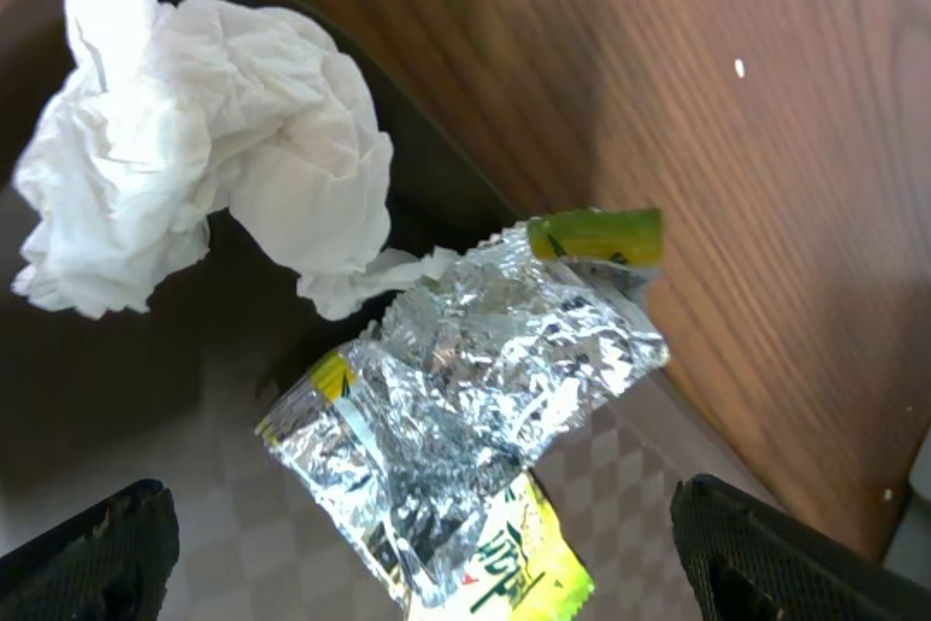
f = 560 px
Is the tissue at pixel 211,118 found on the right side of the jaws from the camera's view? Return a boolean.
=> False
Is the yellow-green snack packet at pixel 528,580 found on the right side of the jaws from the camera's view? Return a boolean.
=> True
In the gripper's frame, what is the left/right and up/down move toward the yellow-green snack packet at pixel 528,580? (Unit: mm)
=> 33 mm to the right, then 74 mm down.
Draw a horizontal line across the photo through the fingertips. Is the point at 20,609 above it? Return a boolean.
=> False.
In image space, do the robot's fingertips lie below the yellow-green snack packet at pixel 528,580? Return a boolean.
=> False.
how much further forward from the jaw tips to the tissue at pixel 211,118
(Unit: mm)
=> 19 mm.
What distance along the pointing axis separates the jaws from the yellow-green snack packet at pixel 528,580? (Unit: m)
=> 0.044 m.
